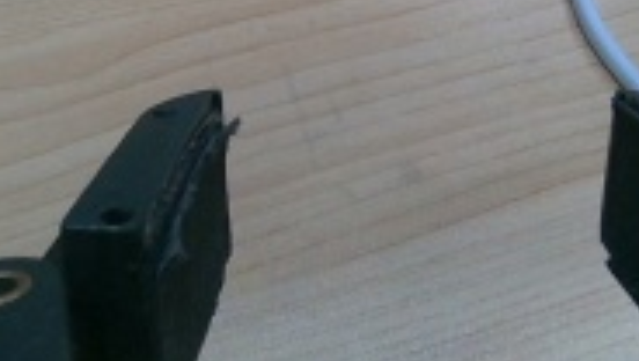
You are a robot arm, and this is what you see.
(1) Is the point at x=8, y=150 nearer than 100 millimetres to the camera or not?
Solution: no
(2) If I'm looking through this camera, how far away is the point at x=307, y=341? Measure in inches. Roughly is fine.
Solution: approximately 6 inches
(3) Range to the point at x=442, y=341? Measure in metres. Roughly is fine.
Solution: approximately 0.16 metres
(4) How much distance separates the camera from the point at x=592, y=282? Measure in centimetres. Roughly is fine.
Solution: approximately 17 centimetres
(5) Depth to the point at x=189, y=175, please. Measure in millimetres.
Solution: approximately 86 millimetres
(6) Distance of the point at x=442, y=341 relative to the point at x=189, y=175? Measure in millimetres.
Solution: approximately 91 millimetres
